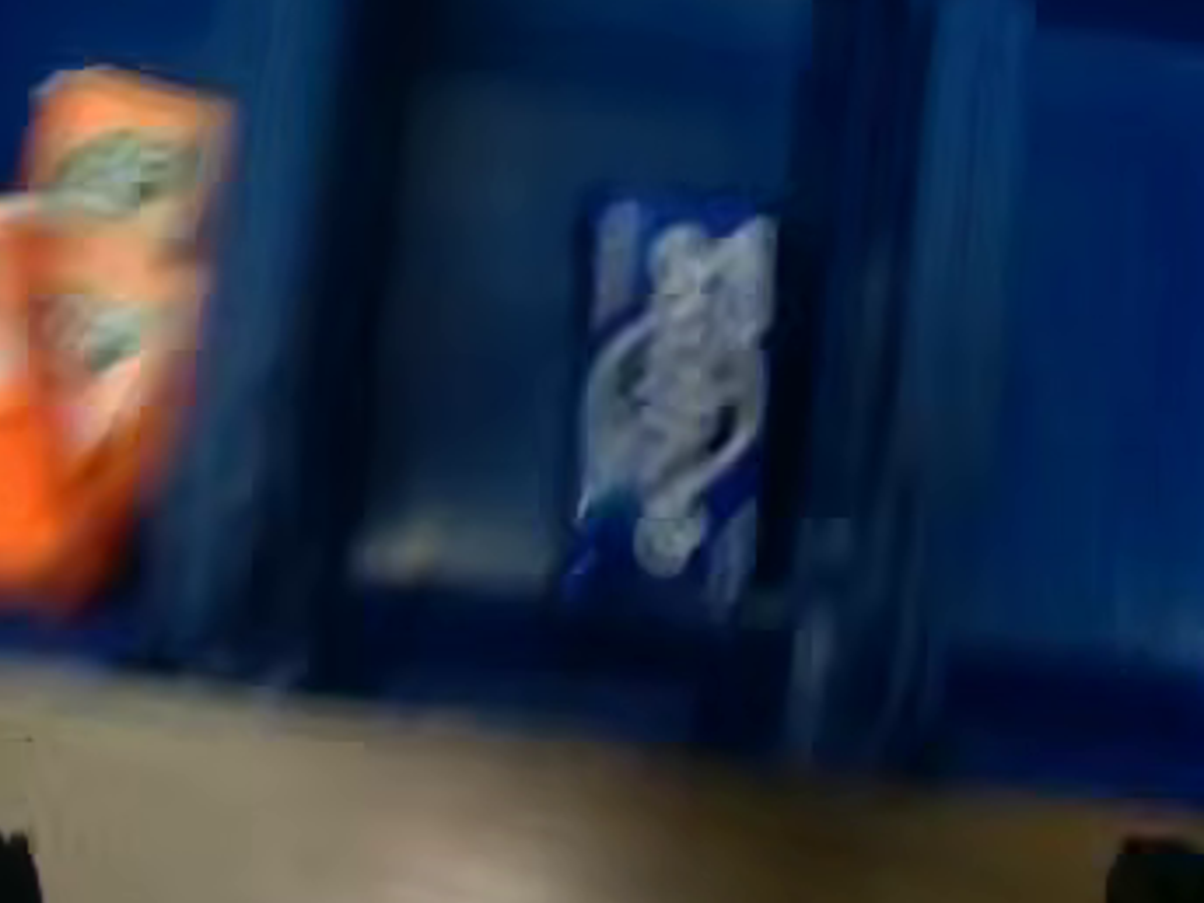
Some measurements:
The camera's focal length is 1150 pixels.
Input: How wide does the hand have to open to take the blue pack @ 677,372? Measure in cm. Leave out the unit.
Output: 3.5
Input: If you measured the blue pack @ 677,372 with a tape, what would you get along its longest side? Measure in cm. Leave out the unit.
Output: 7.5
